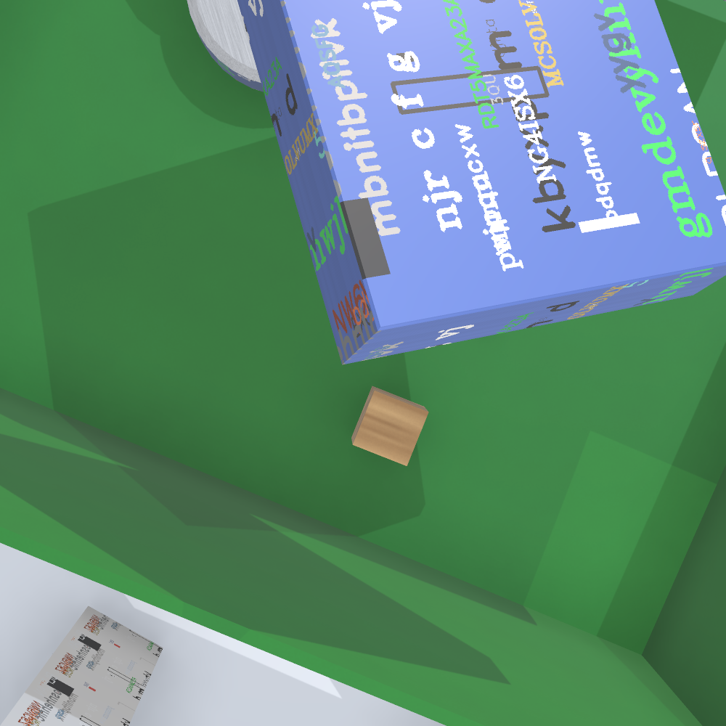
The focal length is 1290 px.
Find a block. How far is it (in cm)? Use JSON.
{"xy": [389, 425], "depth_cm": 56.4}
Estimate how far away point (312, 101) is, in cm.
35.4
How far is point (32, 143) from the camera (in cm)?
57.7
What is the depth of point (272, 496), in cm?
59.0
